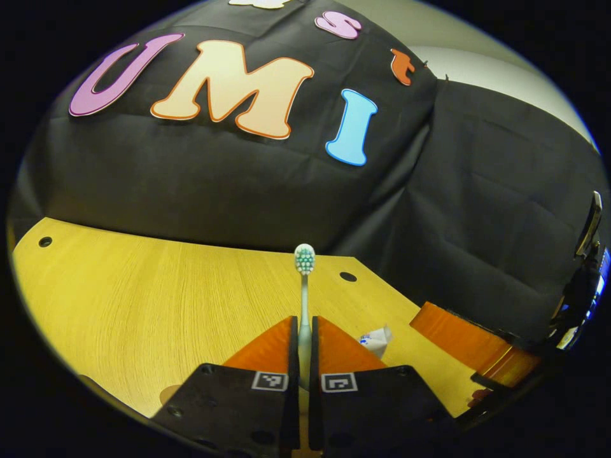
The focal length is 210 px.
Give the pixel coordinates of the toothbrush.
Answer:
[304, 289]

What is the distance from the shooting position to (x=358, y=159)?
622 millimetres

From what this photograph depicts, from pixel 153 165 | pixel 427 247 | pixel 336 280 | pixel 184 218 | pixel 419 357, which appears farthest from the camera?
pixel 427 247

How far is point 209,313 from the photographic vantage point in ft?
0.889

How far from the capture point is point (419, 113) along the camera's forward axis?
0.649 meters

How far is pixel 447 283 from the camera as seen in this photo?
1.999 ft

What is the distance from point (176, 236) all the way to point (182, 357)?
15.00 inches

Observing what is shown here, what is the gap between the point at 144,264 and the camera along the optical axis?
307 mm

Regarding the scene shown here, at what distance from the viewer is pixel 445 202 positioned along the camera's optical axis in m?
0.620

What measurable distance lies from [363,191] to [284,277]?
1.448 feet

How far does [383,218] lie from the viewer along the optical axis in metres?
0.780

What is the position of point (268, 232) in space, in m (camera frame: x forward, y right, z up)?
(0.591, -0.108, -0.011)

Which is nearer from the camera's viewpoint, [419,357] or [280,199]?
[419,357]

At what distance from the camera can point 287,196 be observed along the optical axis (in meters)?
0.572

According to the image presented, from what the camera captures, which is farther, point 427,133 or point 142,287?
point 427,133

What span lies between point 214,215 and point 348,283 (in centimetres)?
41.9

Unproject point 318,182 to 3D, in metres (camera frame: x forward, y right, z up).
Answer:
(0.595, 0.038, 0.160)

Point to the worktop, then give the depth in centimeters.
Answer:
(145, 299), 23.1 centimeters

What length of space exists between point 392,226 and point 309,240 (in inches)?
15.35
